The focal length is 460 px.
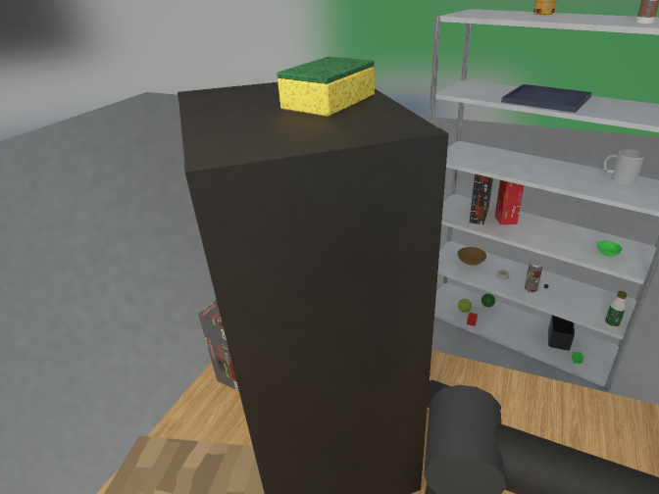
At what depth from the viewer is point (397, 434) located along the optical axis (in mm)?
634

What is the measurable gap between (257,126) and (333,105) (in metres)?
0.082

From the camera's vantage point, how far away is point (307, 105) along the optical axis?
0.485m

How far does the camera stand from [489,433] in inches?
14.02

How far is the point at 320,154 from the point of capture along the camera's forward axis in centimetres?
39.3

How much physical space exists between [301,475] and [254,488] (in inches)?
7.49

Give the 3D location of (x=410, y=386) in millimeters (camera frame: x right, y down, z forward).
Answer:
(105, 180, 589)

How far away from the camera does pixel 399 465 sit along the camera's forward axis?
26.55 inches

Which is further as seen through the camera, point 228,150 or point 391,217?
point 391,217

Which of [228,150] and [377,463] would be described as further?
[377,463]

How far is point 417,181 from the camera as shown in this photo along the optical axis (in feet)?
1.426

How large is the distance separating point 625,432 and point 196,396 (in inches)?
31.55

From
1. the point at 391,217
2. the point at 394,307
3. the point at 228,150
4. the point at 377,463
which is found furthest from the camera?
the point at 377,463

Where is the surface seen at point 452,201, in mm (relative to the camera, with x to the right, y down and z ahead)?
(548, -203, 2015)

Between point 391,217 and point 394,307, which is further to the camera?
point 394,307

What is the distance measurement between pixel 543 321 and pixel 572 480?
189.4 cm

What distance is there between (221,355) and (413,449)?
1.351 ft

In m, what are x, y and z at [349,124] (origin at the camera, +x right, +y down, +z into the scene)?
(0.020, -0.120, 0.453)

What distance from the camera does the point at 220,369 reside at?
92.8 centimetres

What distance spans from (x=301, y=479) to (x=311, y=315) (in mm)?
277

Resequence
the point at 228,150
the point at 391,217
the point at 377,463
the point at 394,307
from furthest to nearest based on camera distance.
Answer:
the point at 377,463 > the point at 394,307 > the point at 391,217 > the point at 228,150

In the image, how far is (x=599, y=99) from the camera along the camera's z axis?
149.7 centimetres

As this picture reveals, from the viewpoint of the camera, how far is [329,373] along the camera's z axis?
53.2 cm
